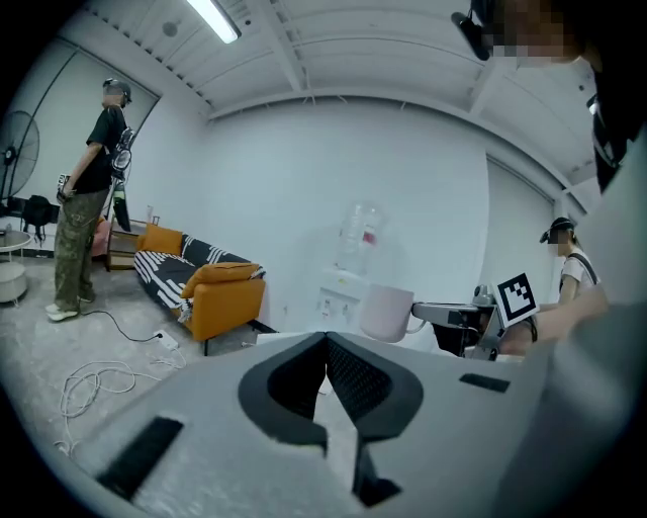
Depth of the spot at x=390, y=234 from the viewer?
115.0 cm.
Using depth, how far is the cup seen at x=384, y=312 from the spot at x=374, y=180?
127.7 cm.
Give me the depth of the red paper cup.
Not visible.
